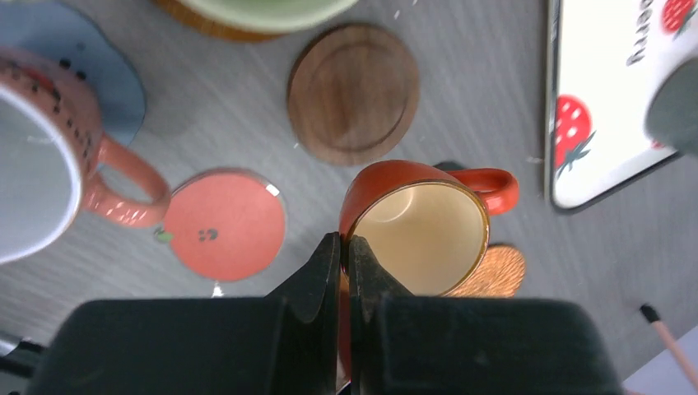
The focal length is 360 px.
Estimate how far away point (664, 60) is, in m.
0.312
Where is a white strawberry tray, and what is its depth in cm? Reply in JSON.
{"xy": [621, 40], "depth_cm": 28.5}
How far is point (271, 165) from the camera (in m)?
0.233
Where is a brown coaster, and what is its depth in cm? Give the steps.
Location: (355, 76)
Edge pixels: (353, 25), (353, 164)
Size in pixels = 164 - 25 = 139 px
True size ~ 8.7 cm
Depth = focal length * true size / size in pixels = 360 * 8.7 / 139 = 22.5 cm
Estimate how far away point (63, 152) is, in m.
0.110
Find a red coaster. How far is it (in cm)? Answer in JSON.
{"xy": [224, 222], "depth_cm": 23.8}
